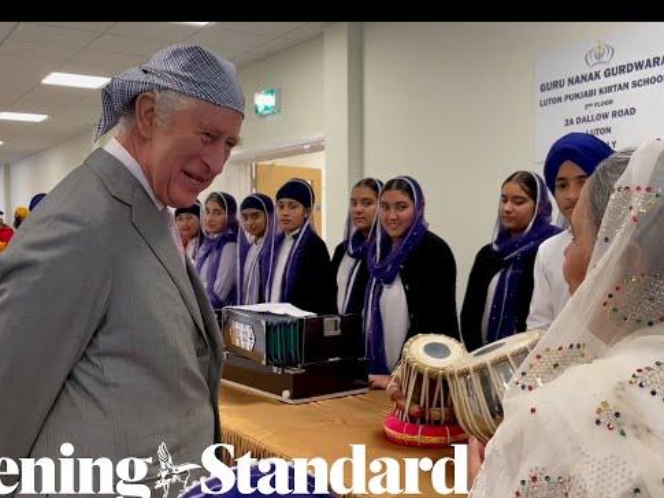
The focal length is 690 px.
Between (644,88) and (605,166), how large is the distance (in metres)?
3.12

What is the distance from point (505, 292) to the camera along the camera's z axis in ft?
9.94

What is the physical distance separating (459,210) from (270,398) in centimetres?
309

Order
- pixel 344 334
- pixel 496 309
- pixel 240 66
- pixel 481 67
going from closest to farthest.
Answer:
pixel 344 334, pixel 496 309, pixel 481 67, pixel 240 66

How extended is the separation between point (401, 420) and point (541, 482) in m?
1.00

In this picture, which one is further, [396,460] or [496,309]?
[496,309]

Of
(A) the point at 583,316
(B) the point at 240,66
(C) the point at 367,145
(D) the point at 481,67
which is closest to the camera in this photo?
(A) the point at 583,316

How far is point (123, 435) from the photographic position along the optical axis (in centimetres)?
114

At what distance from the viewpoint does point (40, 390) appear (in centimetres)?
110

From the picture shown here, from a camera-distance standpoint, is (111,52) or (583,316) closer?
(583,316)

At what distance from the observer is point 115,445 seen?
114 centimetres

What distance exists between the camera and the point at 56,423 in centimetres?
115

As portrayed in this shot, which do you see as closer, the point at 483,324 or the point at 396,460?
the point at 396,460

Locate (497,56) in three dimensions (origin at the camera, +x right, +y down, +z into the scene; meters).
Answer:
(1.13, -1.31, 4.73)

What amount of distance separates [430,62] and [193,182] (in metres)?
4.26

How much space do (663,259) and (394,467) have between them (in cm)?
91

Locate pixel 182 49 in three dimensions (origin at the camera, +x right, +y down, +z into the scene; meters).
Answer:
(-0.28, -0.37, 1.30)

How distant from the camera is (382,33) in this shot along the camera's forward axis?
226 inches

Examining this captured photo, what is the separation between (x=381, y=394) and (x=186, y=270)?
1.18 meters

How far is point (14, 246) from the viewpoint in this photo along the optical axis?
1.11m

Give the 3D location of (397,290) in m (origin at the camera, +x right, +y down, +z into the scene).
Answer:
(0.30, 0.19, 3.11)

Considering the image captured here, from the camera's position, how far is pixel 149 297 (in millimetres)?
1175

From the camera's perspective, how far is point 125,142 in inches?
51.9
